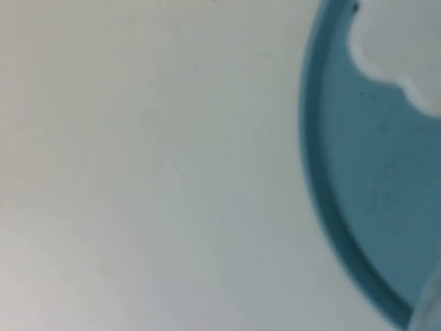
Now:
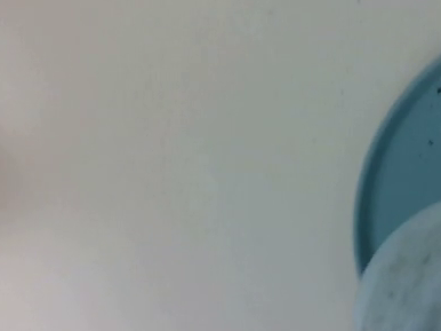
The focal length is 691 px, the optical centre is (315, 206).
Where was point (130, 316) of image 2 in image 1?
[20, 328]
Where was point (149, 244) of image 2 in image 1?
[21, 236]
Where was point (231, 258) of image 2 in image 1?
[124, 233]
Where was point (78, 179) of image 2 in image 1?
out of view
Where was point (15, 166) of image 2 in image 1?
out of view
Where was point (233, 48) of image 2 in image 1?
out of view
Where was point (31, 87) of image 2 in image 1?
out of view
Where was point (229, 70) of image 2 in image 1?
out of view
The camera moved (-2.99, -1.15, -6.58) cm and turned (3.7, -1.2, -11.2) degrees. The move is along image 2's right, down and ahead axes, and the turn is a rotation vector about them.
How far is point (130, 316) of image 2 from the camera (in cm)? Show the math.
In image 1: (20, 328)
Lens distortion: small
Corrected for the turn = (20, 328) rotated by (-3.7, 1.2, 11.2) degrees = (11, 314)
Shift in x = 11 - 130 = -119 px
Pixels from centre = 11 - 315 = -304 px
Depth = (focal length × move right - pixels from centre × move ahead) / shift = (691 × (-2.99) - (-304) × (-6.58)) / (-119) = (-2066.09 - 2000.32) / (-119) = -4066.41 / (-119) = 34.2 cm
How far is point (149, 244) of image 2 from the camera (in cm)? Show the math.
In image 1: (21, 236)
Lens distortion: small
Corrected for the turn = (21, 236) rotated by (-3.7, 1.2, 11.2) degrees = (33, 224)
Shift in x = 33 - 149 = -116 px
Pixels from centre = 33 - 315 = -282 px
Depth = (focal length × move right - pixels from centre × move ahead) / shift = (691 × (-2.99) - (-282) × (-6.58)) / (-116) = (-2066.09 - 1855.56) / (-116) = -3921.65 / (-116) = 33.8 cm
